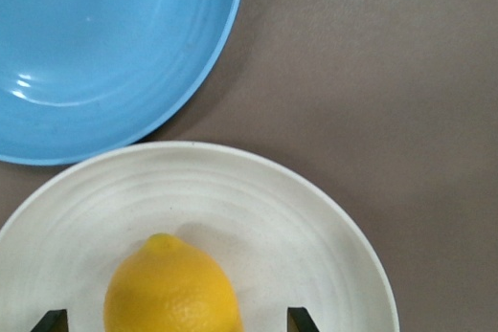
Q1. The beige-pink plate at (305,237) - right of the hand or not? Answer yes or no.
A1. yes

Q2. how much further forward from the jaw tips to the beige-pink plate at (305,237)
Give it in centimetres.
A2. Roughly 3.1 centimetres.

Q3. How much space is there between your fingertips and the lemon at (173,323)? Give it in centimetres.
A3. Estimated at 1.0 centimetres.

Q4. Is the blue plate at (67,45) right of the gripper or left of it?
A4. Left, I think.

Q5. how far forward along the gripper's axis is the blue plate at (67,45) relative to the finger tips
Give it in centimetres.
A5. Looks like 4.7 centimetres.

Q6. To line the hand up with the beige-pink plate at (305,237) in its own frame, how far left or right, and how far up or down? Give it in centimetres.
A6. Go 6.5 centimetres to the right and 2.6 centimetres up.

